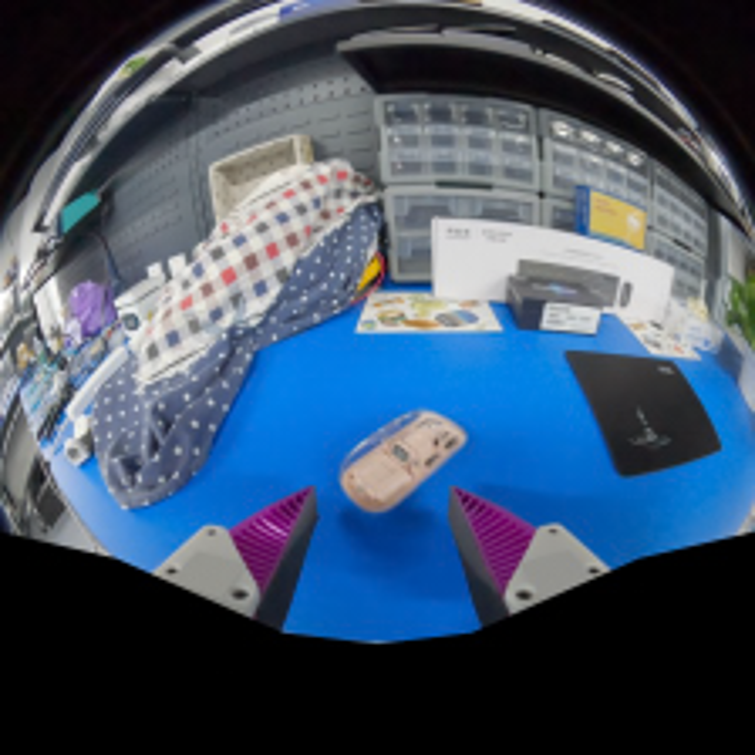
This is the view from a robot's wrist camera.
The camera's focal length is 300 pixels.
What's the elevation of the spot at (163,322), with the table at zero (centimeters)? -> 9.7 cm
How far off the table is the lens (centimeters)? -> 20.4 cm
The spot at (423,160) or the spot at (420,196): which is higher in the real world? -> the spot at (423,160)
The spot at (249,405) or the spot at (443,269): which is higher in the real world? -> the spot at (443,269)
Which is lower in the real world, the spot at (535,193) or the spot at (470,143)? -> the spot at (535,193)
